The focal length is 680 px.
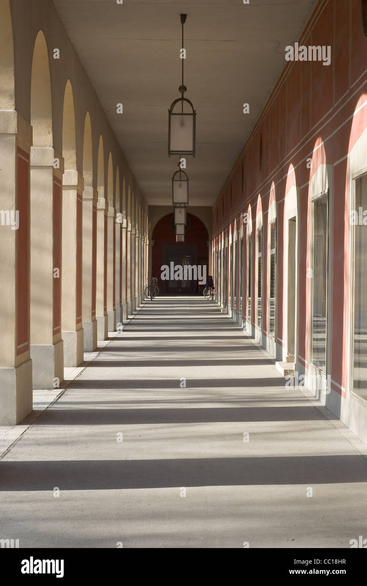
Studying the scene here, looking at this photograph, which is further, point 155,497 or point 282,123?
point 282,123

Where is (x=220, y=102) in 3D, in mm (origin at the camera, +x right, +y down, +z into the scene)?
(792, -4087, 14688)

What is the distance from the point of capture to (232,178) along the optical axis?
24.6m

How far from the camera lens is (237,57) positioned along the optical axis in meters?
11.4

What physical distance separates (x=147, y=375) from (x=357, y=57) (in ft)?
18.1

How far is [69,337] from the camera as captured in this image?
1117 centimetres

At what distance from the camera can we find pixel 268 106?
46.8 feet

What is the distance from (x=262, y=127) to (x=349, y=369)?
945 centimetres

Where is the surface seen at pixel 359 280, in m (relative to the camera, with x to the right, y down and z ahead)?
(1.69, -0.12, 6.58)

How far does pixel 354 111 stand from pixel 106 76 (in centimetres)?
689

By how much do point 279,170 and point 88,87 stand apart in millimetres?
3854

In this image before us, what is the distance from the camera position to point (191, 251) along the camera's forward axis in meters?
45.7

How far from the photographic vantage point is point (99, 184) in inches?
593

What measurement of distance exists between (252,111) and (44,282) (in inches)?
321

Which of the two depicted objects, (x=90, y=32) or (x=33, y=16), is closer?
(x=33, y=16)

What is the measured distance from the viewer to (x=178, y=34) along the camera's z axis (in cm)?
1023

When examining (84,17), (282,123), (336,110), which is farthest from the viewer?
(282,123)

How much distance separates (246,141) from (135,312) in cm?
967

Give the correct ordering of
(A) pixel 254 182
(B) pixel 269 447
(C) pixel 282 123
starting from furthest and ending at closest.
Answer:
(A) pixel 254 182 → (C) pixel 282 123 → (B) pixel 269 447

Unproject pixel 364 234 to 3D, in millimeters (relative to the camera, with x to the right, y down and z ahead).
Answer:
(1702, -554, 6445)

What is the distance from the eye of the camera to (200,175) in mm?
26141

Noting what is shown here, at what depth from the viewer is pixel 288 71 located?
1148 centimetres

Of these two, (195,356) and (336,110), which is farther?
(195,356)
